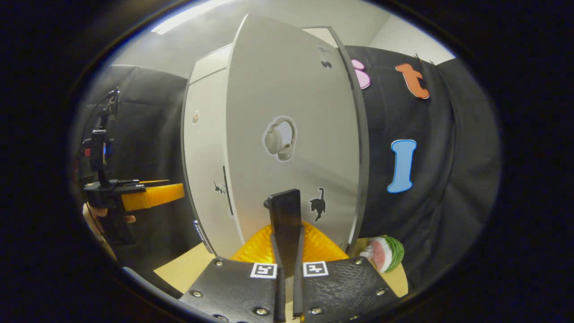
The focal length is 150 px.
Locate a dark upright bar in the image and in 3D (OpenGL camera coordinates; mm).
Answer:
(285, 224), at (-2, -57, -111)

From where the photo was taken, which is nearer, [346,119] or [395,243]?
[346,119]

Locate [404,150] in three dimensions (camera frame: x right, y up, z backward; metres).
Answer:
(0.490, 0.069, -0.463)

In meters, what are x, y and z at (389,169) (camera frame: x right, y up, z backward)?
(0.435, -0.024, -0.512)

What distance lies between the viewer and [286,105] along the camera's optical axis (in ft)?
0.429

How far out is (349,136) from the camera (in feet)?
0.690

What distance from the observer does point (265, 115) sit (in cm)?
11.9

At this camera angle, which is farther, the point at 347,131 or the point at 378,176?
the point at 378,176

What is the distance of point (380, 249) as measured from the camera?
16.73 inches

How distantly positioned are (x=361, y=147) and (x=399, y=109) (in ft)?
1.531

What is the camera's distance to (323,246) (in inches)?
3.42

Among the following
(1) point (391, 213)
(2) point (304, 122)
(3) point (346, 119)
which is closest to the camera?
(2) point (304, 122)

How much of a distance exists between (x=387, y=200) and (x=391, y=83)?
0.614 metres

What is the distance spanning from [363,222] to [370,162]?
34.7cm

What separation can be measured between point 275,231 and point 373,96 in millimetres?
659

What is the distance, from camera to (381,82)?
0.445 metres

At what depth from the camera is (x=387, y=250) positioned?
14.95 inches

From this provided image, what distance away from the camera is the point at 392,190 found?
0.523 metres
